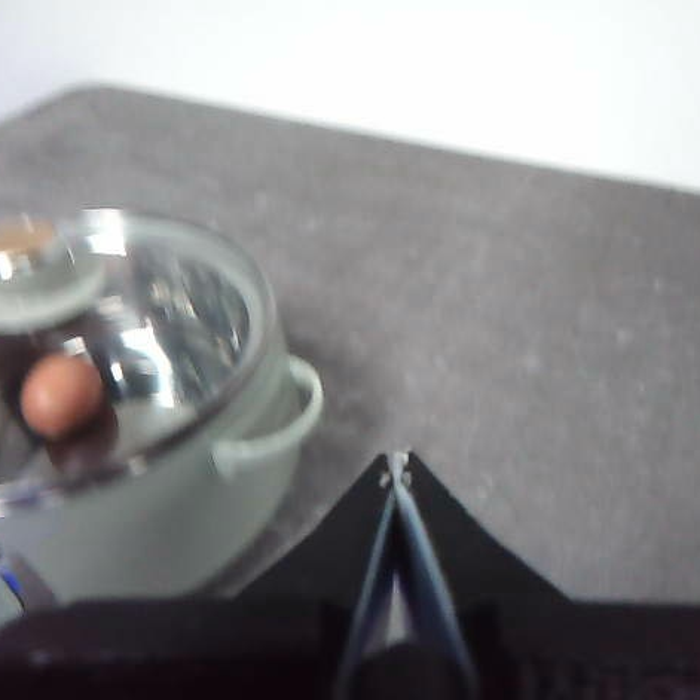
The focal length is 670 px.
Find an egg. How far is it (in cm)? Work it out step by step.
Pixel: (63, 388)
Opposite edges: (39, 362), (81, 425)
Apparent size = sqrt((81 - 39)**2 + (425 - 362)**2) = 76 px
Physical size ~ 4.6 cm
Distance = focal length * physical size / apparent size = 670 * 4.6 / 76 = 40.6 cm
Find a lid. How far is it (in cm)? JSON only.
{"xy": [152, 297], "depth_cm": 45.5}
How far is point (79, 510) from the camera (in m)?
0.30
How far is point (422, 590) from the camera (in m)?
0.10
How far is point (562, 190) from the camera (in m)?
0.74
